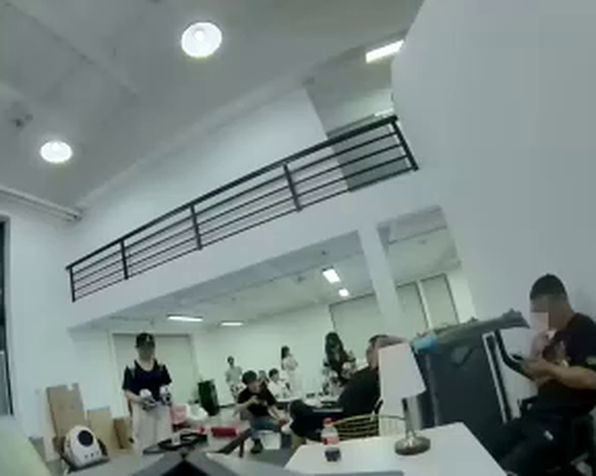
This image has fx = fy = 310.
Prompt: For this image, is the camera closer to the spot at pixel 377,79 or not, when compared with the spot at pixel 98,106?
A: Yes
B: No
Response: B

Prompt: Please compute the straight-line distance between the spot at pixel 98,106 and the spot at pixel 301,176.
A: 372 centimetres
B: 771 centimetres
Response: A

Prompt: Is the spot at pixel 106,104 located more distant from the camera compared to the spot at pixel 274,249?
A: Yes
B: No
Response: A

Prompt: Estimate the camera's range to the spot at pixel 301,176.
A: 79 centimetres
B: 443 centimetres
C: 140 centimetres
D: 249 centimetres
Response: B

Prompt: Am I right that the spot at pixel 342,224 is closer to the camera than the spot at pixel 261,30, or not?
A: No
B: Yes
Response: B

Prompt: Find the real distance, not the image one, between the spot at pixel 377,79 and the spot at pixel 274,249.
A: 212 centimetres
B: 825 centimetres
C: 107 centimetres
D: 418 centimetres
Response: D

